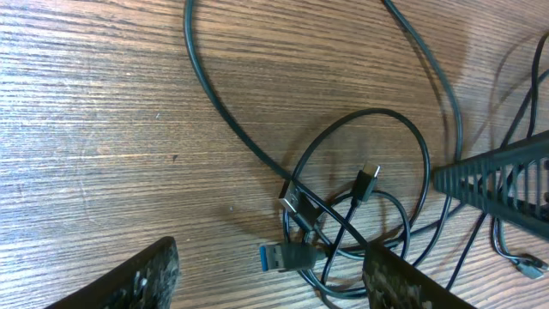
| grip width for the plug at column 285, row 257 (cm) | 1.4 |
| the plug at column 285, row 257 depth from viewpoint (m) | 0.153 |
